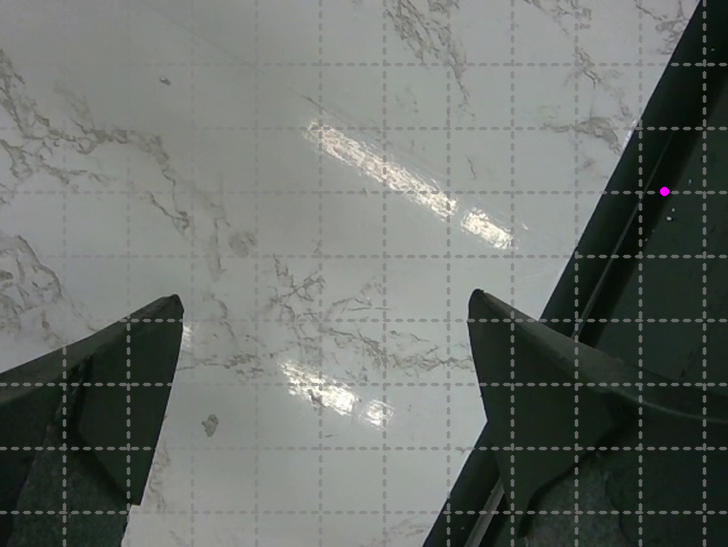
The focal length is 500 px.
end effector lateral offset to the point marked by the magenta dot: 203 mm to the right
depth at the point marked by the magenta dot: 295 mm
